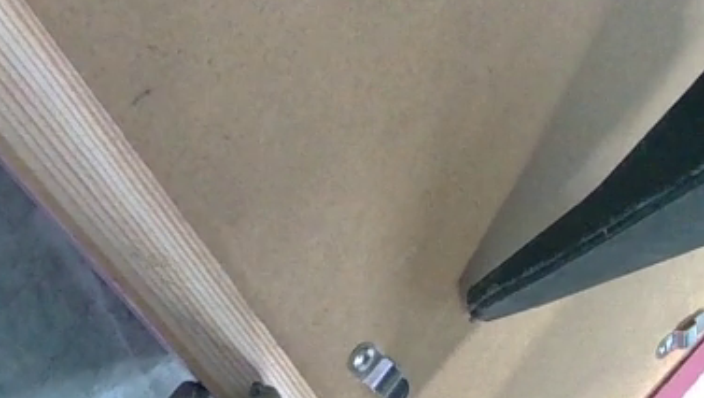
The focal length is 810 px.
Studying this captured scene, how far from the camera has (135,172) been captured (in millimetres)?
122

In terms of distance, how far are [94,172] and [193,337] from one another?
3.4 cm

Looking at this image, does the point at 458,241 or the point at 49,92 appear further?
the point at 458,241

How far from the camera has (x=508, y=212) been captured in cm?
18.9

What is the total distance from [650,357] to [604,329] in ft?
0.111

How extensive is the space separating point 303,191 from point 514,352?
0.088 metres

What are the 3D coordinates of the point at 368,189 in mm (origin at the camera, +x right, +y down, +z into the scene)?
(3, -1, 161)

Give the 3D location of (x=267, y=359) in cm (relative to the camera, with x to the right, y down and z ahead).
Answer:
(-1.6, 3.0, 14.6)

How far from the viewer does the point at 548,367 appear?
22.2 cm

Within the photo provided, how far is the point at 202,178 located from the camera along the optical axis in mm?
136

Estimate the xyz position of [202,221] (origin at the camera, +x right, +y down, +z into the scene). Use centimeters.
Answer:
(-2.6, 0.4, 13.9)

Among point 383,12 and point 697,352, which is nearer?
point 383,12

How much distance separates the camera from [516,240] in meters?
0.195

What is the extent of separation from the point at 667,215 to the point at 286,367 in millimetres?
75

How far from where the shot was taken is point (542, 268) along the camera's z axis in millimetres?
167

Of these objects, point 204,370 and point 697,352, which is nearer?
point 204,370

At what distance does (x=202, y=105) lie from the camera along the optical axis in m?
0.133

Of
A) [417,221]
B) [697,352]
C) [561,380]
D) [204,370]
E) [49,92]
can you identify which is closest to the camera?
[49,92]

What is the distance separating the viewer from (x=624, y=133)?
208mm

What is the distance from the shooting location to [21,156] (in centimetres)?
11.2

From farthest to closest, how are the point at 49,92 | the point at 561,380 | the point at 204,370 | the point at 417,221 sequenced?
the point at 561,380 > the point at 417,221 > the point at 204,370 > the point at 49,92

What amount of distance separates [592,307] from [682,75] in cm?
6.3

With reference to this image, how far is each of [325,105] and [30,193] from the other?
55 millimetres
